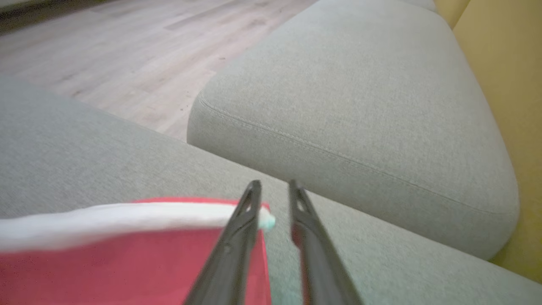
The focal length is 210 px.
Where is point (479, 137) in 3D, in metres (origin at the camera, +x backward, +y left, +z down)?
(-0.328, -0.340, -0.052)

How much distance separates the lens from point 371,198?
0.301 m

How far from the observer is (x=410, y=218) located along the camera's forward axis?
11.51 inches

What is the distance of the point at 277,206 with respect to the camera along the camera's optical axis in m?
0.192

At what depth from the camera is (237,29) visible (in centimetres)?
142.4

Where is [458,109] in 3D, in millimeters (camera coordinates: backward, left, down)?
(-362, -334, -108)

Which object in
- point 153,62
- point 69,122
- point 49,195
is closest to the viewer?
point 49,195

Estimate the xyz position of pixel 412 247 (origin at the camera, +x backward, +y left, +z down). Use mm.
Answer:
(-189, -130, 72)

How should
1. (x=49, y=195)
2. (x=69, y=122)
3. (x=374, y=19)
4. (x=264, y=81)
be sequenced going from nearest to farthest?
(x=49, y=195) → (x=69, y=122) → (x=264, y=81) → (x=374, y=19)

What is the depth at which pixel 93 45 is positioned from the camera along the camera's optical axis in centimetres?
113.0

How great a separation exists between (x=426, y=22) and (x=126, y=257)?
101.3 centimetres

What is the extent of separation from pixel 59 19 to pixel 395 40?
210.9cm

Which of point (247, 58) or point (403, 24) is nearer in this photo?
point (247, 58)

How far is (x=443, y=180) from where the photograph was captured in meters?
0.277

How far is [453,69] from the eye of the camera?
0.467m

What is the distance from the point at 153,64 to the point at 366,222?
1.241 meters

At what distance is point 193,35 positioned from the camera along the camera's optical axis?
130.6 cm

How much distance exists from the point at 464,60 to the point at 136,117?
1.076 m

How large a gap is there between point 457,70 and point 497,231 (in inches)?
15.32

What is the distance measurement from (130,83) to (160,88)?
5.69 inches

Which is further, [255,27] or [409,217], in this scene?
[255,27]

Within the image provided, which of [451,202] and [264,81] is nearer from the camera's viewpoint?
[451,202]

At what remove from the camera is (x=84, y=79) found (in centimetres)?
92.3
